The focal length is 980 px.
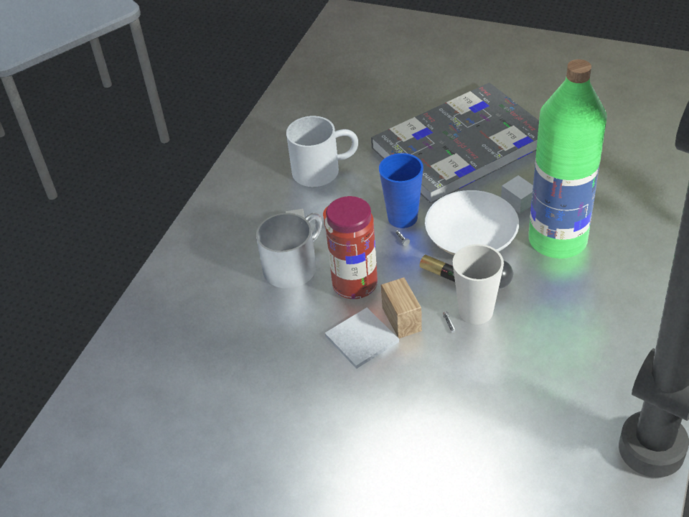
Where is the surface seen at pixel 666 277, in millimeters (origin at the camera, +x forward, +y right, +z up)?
(1405, 463, -27)

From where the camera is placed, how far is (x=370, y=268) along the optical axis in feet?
4.528

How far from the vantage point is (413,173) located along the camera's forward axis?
148.6cm

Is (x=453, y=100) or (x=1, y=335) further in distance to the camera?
(x=1, y=335)

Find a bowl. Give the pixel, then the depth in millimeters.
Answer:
(471,221), 1506 millimeters

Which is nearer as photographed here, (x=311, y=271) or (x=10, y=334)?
(x=311, y=271)

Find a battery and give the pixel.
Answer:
(437, 267)

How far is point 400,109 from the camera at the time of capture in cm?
171.5

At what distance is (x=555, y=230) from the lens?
140.6cm

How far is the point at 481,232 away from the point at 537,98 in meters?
0.350

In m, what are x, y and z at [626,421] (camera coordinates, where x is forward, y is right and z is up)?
(1.207, 0.348, -0.201)

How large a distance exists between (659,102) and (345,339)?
734 millimetres

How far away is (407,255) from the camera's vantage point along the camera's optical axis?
147.0 cm

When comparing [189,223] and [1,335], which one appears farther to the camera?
[1,335]

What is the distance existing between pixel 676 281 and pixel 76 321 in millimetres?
1875

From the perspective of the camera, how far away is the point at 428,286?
56.13 inches

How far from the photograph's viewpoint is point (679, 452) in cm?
116.8

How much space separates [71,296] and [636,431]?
1.758 metres

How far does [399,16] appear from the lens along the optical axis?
191.6 cm
